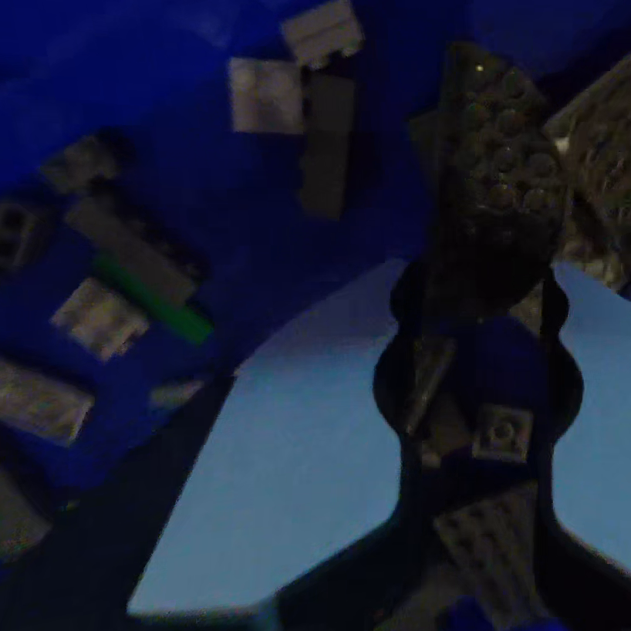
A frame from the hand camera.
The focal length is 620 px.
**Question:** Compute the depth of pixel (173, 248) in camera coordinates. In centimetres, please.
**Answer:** 17.3 centimetres.

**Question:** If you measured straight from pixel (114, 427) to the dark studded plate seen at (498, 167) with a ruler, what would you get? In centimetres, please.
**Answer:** 13.3 centimetres.

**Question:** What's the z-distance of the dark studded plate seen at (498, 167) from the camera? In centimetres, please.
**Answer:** 13.2 centimetres.

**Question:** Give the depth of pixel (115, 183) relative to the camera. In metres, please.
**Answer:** 0.172 metres.

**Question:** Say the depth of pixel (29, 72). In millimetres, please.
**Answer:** 118 millimetres.

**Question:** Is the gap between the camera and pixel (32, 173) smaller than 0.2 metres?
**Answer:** Yep.

